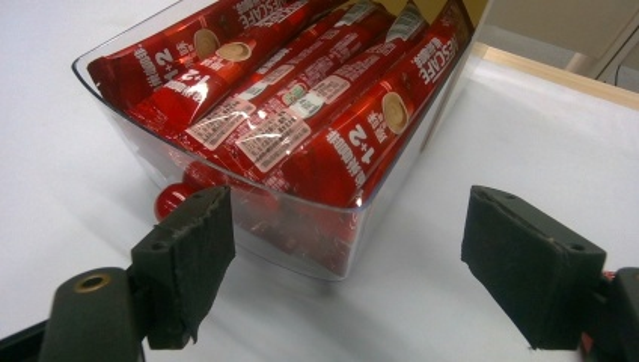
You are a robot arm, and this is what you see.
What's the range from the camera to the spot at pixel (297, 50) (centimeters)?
16.3
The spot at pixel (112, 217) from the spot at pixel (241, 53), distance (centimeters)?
10.1
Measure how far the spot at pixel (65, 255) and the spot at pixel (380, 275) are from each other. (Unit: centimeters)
14.1
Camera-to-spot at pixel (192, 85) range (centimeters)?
13.9
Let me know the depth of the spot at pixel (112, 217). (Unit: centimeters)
15.8
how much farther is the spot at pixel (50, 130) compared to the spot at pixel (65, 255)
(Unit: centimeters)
5.0
